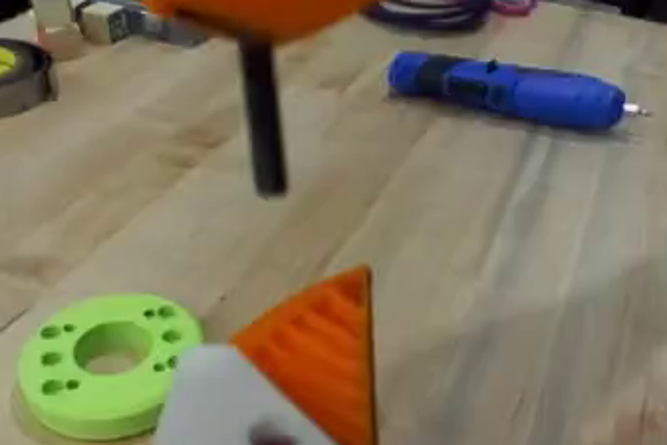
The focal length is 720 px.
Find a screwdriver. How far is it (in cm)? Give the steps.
Pixel: (562, 100)
Edges: (388, 72), (649, 112)
Size in the image = √((649 - 388)² + (112 - 72)²) = 264 px
Actual size ≈ 24.3 cm
Depth = focal length × actual size / size in the image = 720 × 24.3 / 264 = 66.3 cm
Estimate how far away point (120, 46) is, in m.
0.70
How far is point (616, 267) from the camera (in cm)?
47.9
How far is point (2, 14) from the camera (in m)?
2.48
